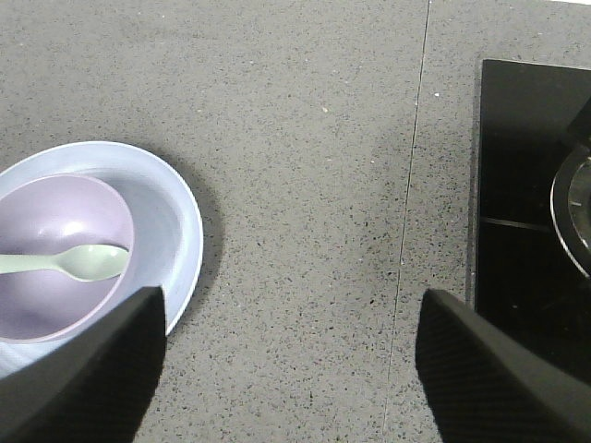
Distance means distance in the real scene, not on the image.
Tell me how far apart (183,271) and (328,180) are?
0.154 metres

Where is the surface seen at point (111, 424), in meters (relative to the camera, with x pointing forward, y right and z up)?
(0.085, -0.034, -0.040)

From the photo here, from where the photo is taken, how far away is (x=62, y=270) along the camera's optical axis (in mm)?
373

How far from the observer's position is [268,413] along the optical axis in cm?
33.6

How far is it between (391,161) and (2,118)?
408mm

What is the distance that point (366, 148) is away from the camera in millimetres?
441

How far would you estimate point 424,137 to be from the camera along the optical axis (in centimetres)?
44.4

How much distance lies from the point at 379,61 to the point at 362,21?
64 millimetres

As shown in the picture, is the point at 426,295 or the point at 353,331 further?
the point at 353,331

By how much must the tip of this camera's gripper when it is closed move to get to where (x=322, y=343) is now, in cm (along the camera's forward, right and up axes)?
(23.7, 2.1, -7.7)

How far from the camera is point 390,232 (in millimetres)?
399

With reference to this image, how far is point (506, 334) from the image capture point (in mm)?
352

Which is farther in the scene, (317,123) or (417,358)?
(317,123)

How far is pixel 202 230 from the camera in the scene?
385 millimetres

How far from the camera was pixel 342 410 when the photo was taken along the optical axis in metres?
0.335

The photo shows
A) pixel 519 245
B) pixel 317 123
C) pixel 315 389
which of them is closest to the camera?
pixel 315 389

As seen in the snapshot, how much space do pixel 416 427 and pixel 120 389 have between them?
0.293 metres

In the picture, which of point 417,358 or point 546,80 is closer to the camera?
point 417,358

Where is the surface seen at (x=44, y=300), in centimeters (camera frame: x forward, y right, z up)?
(37.4, -20.4, -7.6)

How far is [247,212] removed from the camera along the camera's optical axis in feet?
1.361

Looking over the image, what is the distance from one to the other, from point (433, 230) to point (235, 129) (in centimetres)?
21.5

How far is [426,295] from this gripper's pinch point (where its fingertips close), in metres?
0.034

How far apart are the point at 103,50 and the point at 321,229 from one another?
13.27 inches

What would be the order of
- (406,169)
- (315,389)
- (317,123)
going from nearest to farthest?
(315,389)
(406,169)
(317,123)

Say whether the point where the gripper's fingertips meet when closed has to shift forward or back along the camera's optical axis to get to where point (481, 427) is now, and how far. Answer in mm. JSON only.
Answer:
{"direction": "back", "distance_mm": 35}

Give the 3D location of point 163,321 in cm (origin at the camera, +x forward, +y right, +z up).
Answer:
(11.5, -3.3, -2.9)

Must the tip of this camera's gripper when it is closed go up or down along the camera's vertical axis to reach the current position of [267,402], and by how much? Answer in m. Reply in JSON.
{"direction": "down", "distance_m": 0.115}
